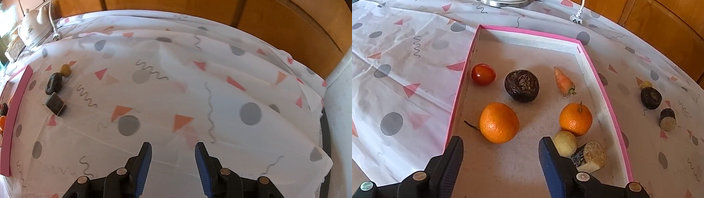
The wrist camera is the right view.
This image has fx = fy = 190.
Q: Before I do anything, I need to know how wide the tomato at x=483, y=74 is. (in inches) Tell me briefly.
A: The tomato at x=483, y=74 measures 1.3 inches across.
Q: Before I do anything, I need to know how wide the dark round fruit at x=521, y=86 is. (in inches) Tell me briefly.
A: The dark round fruit at x=521, y=86 measures 1.7 inches across.
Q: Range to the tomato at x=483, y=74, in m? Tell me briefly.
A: The depth of the tomato at x=483, y=74 is 0.231 meters.
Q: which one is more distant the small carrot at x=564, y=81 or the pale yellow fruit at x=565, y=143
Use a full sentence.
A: For the small carrot at x=564, y=81 versus the pale yellow fruit at x=565, y=143, the deeper object is the small carrot.
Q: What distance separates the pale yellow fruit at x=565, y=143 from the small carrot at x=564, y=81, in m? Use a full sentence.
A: As the crow flies, the pale yellow fruit at x=565, y=143 to the small carrot at x=564, y=81 is 0.100 meters.
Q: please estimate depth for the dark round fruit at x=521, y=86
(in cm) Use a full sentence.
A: The dark round fruit at x=521, y=86 lies at roughly 22.1 centimeters from the camera.
